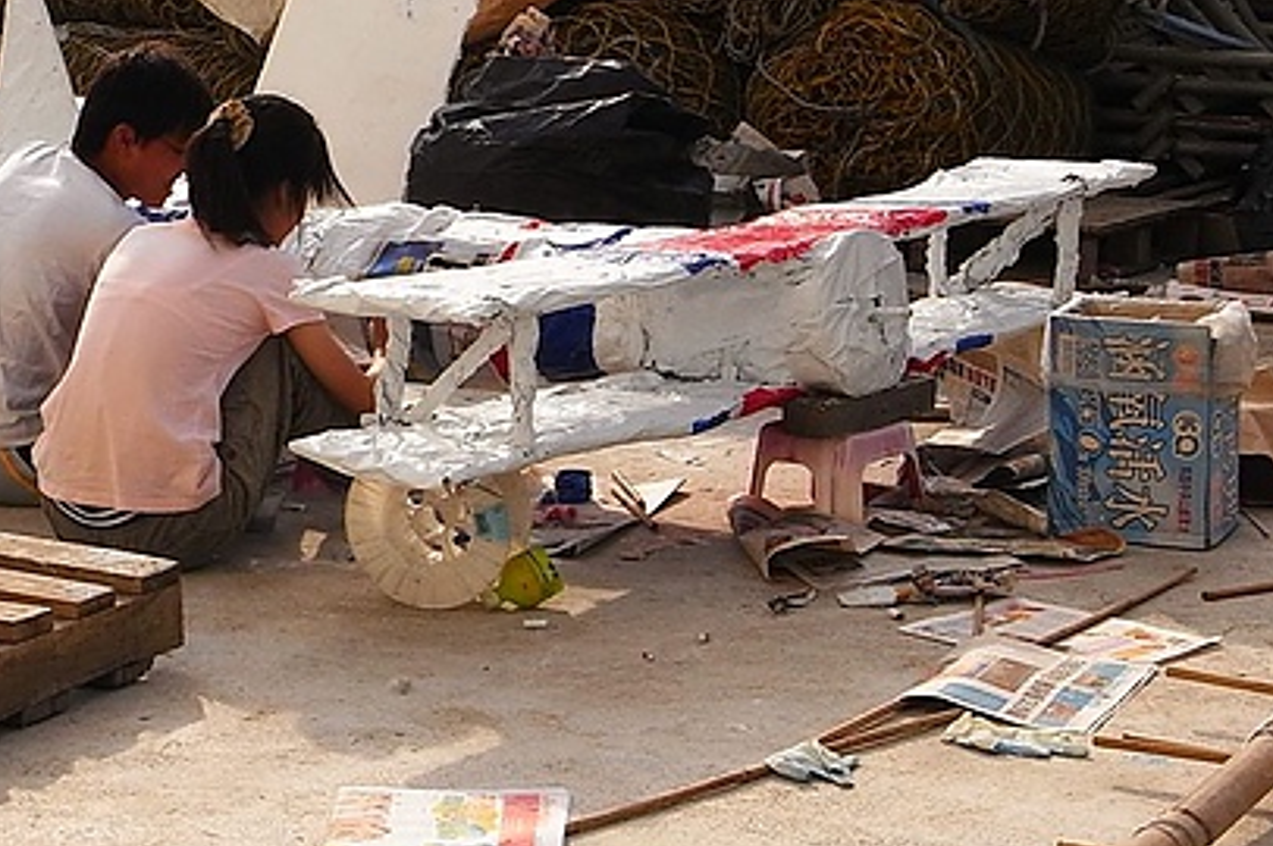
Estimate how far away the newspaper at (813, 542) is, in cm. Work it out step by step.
Edges: (727, 514), (879, 545)
Physical size ~ 35.1 cm
Size in pixels = sqrt((879 - 727)**2 + (545 - 514)**2) = 155 px
Focal length ~ 2950 px
Depth = focal length * physical size / size in pixels = 2950 * 35.1 / 155 = 668.0 cm
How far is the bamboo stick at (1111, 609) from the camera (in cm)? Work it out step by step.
Edges: (1042, 644), (1198, 571)
Physical size ~ 36.8 cm
Size in pixels = sqrt((1198 - 1042)**2 + (644 - 571)**2) = 172 px
Depth = focal length * physical size / size in pixels = 2950 * 36.8 / 172 = 631.2 cm
